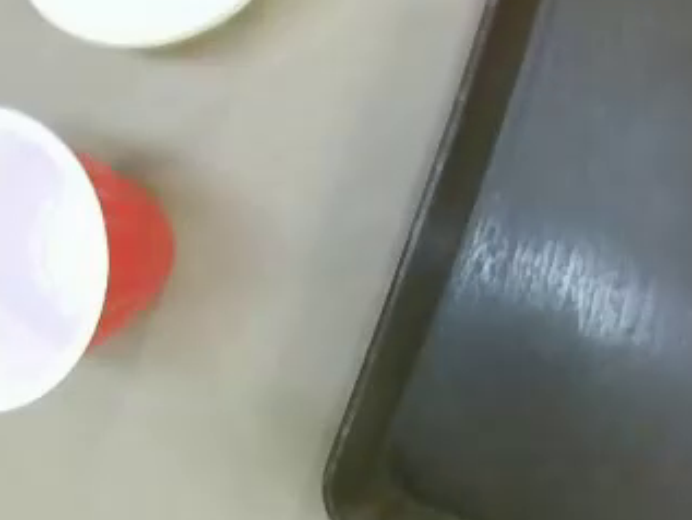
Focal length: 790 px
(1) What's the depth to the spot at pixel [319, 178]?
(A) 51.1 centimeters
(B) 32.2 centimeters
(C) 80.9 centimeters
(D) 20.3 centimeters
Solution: (B)
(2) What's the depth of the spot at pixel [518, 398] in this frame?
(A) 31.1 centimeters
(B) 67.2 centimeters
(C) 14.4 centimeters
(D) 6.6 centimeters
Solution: (A)
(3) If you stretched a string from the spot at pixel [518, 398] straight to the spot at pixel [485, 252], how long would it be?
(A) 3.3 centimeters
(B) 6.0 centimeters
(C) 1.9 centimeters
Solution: (B)
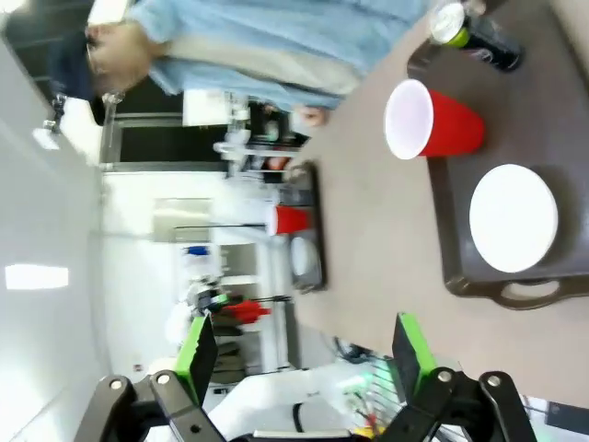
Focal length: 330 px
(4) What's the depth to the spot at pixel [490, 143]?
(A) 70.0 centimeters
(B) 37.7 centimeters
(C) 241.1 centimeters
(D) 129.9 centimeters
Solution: (B)
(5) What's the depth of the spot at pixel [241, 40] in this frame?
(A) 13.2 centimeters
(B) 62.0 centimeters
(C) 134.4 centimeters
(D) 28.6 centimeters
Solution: (B)
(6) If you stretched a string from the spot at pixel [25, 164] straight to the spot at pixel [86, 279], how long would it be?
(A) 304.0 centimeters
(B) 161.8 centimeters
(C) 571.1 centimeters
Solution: (B)
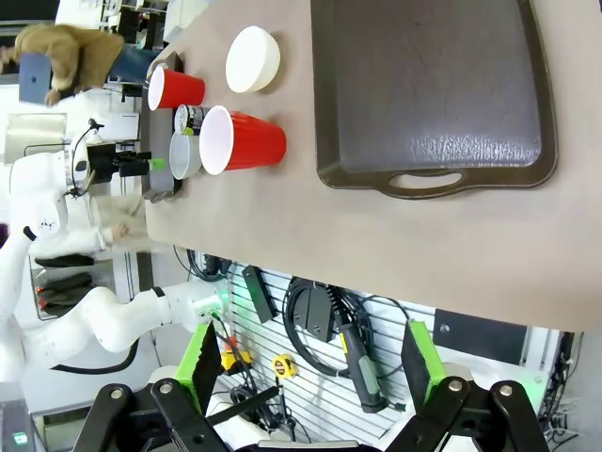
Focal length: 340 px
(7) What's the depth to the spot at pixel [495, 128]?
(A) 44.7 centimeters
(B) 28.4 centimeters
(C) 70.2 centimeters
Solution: (B)
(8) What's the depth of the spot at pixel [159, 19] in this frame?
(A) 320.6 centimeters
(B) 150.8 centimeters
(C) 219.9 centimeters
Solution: (C)
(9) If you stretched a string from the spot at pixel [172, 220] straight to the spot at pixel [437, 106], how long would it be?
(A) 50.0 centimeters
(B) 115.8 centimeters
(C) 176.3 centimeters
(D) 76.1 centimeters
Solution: (D)
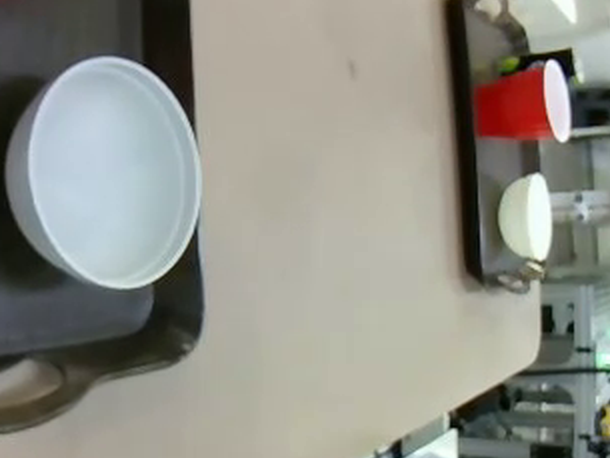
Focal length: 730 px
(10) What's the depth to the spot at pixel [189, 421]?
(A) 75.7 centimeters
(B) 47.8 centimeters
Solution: (B)
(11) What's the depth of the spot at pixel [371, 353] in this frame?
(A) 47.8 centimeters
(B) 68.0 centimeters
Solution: (B)
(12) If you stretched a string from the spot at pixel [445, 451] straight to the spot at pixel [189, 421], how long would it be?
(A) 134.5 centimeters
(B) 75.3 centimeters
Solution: (B)
